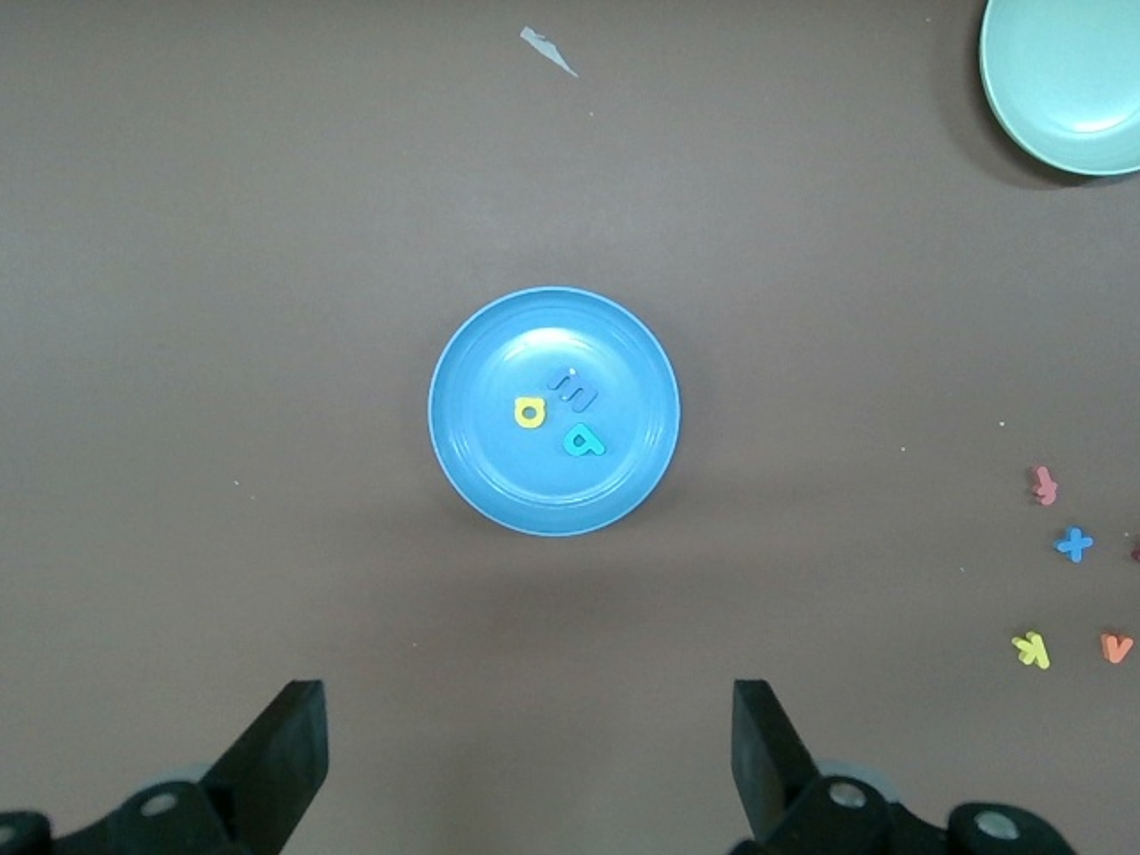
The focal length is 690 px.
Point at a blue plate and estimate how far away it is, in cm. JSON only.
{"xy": [553, 401], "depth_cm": 55.6}
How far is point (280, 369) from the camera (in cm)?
56.0
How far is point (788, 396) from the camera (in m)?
0.56
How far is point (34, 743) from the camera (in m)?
0.60
